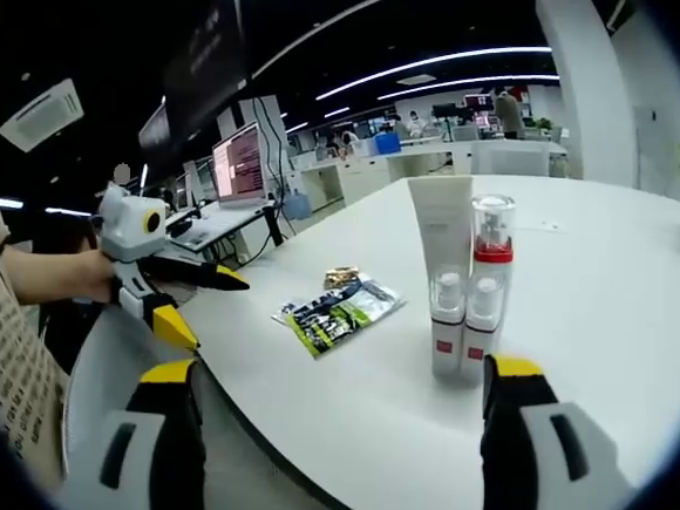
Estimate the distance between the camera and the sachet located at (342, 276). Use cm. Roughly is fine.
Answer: Relative to the camera, the sachet located at (342, 276) sits at a depth of 46 centimetres.
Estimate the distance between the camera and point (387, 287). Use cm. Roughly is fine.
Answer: Relative to the camera, point (387, 287) sits at a depth of 39 centimetres.
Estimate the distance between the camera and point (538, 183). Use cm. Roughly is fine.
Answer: Relative to the camera, point (538, 183) sits at a depth of 67 centimetres.
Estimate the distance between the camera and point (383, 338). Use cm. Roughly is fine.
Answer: Relative to the camera, point (383, 338) sits at a depth of 30 centimetres.
